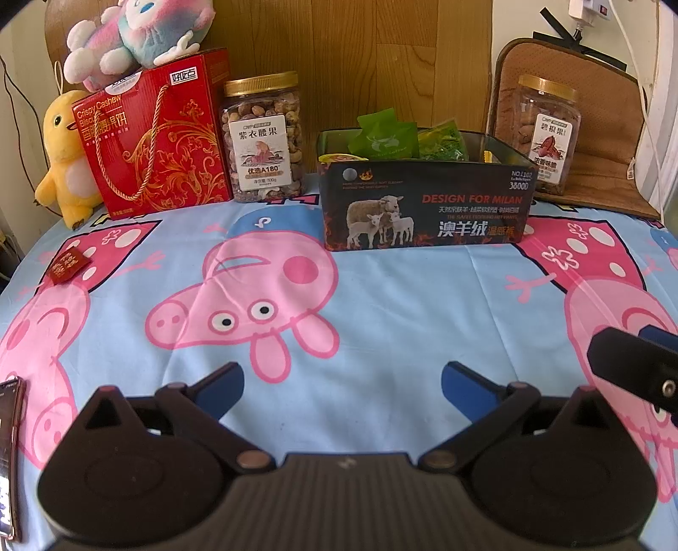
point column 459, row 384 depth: 12.4 cm
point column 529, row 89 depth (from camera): 31.1 cm
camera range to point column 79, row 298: 24.6 cm
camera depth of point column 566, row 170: 34.8 cm
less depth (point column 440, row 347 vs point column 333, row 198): point column 440, row 347
